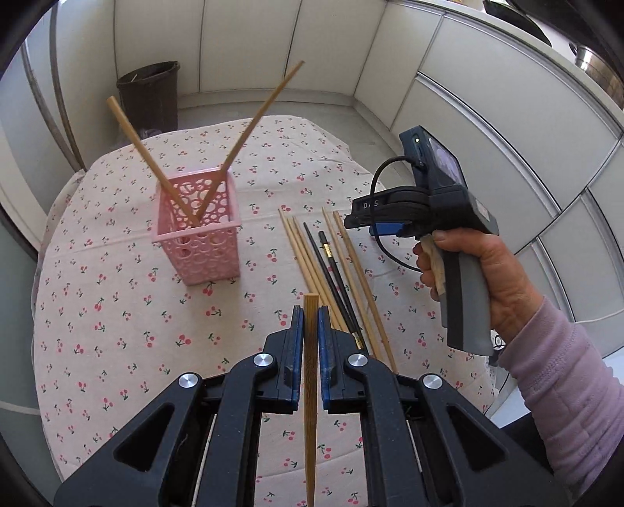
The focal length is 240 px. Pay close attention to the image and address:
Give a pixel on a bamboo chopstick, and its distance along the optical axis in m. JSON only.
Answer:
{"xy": [311, 390], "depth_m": 0.125}

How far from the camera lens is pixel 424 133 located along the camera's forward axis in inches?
7.89

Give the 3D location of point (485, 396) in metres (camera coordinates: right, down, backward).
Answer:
(0.259, 0.212, -0.241)

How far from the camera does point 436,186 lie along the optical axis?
0.18 meters

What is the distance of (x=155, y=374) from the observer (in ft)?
0.61

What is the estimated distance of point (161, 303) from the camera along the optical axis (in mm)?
229

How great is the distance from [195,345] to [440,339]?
303mm

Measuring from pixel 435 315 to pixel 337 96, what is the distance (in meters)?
1.26

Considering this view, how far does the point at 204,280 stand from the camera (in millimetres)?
252

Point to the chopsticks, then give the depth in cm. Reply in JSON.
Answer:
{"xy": [309, 271], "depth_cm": 28.8}

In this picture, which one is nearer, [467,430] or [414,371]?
[467,430]

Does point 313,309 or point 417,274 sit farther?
point 417,274

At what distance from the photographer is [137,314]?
0.21 m

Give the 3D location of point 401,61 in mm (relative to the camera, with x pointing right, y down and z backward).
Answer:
(385, -832, -732)

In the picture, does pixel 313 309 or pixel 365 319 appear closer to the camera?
pixel 313 309

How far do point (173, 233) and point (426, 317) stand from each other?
31.0 centimetres

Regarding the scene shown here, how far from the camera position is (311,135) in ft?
1.46

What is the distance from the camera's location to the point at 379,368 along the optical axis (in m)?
0.07

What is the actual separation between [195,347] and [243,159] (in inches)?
11.67

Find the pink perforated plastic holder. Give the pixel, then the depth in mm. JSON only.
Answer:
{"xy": [199, 230], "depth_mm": 175}
